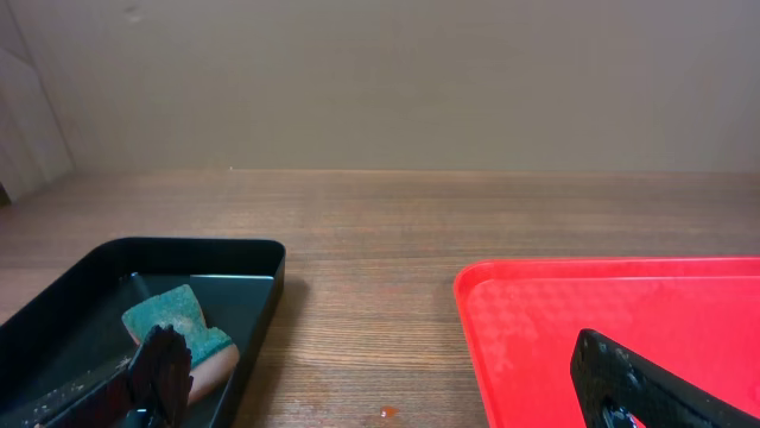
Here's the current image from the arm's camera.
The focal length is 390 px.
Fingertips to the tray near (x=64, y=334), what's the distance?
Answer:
About 352 mm.
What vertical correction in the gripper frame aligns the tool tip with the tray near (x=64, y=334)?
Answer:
Down: 158 mm.
